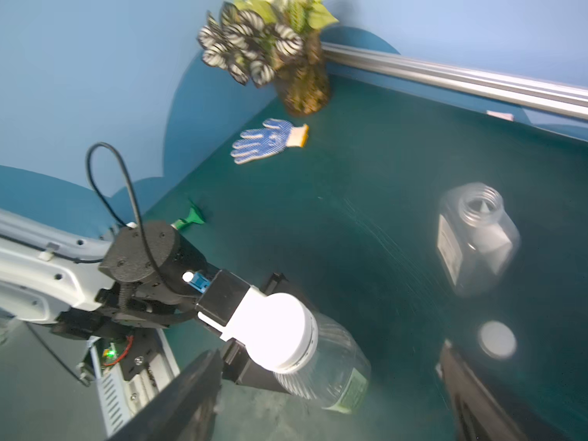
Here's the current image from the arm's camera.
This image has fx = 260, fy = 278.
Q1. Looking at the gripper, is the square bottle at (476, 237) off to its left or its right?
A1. right

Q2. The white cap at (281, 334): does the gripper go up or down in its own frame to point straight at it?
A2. down

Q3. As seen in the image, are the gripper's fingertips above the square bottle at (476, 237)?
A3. no

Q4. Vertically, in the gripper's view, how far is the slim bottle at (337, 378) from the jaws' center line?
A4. down by 90 mm

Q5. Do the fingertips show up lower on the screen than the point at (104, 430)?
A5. no

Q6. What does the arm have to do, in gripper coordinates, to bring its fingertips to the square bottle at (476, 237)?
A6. right by 147 mm, down by 50 mm, forward by 172 mm

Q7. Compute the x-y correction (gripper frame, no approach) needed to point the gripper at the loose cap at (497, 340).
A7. right by 208 mm, down by 188 mm

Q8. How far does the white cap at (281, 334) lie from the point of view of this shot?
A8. around 147 mm

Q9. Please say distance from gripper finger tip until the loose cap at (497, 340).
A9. around 327 mm

